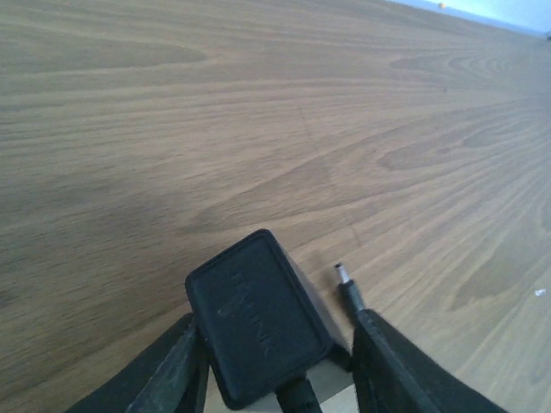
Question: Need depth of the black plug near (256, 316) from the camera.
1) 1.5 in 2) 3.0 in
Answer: 2

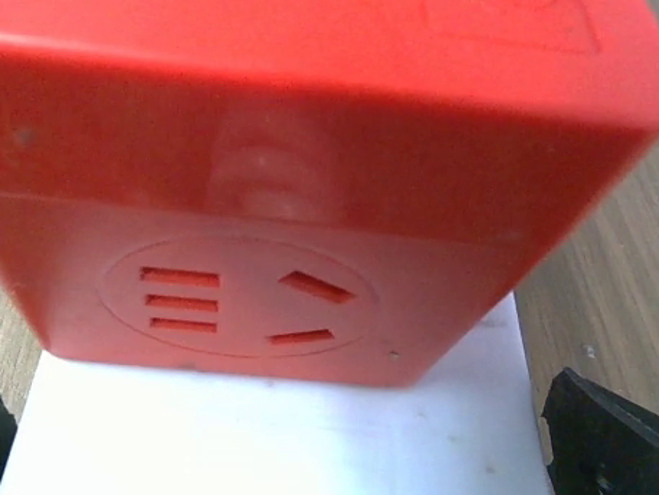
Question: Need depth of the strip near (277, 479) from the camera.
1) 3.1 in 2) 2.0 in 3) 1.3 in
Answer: 1

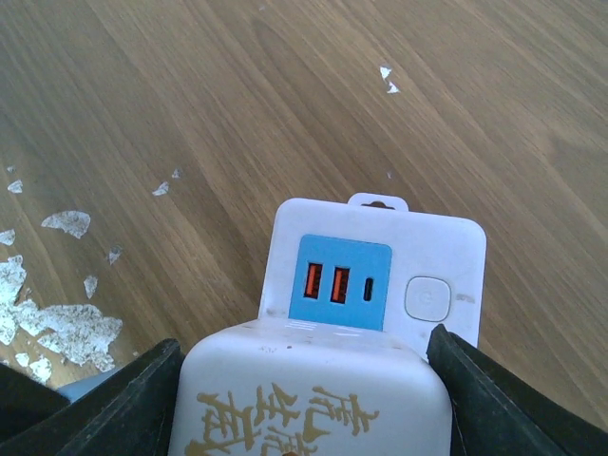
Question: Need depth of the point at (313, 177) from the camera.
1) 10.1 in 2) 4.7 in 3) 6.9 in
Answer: 3

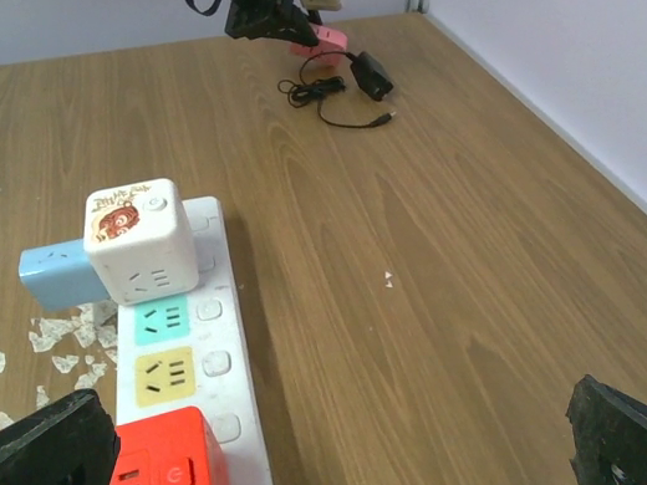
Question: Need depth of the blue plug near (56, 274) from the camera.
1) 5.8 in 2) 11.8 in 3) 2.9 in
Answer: 2

